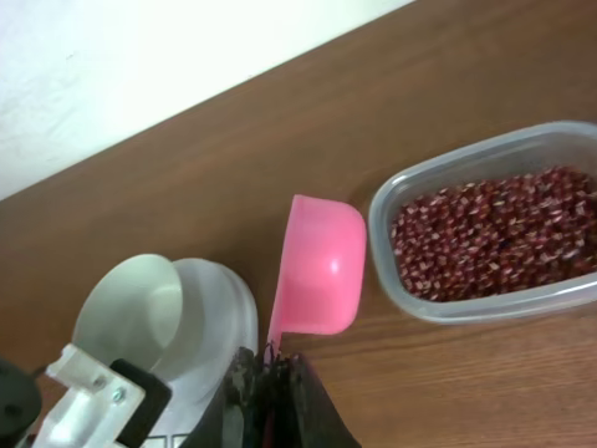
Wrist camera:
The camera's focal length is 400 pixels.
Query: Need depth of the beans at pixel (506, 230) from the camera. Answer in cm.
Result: 27.6
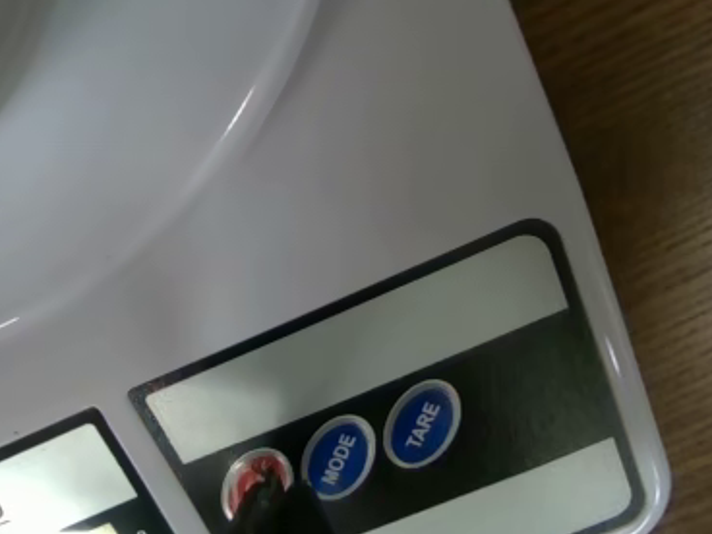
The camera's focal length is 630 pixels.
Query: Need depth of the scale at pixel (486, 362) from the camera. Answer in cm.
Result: 9.8
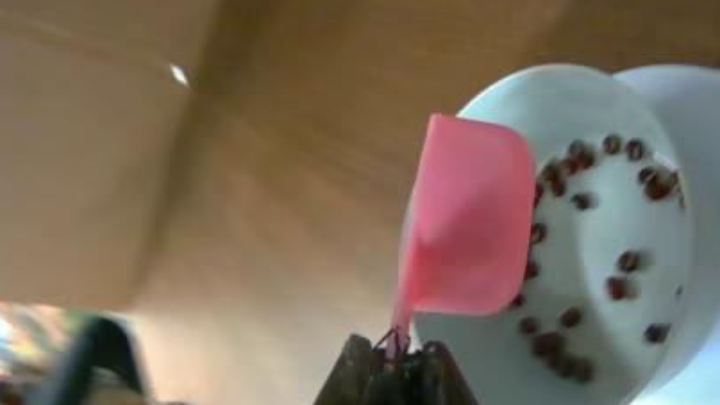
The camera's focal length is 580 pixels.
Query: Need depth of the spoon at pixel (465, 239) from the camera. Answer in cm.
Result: 11.2
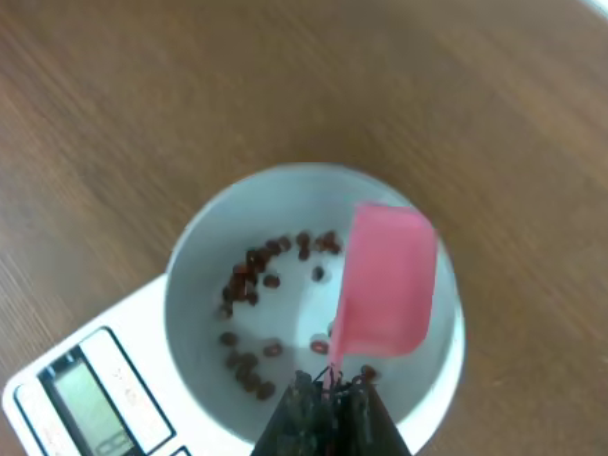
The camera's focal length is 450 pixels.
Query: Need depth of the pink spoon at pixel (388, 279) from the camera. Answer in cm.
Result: 11.2
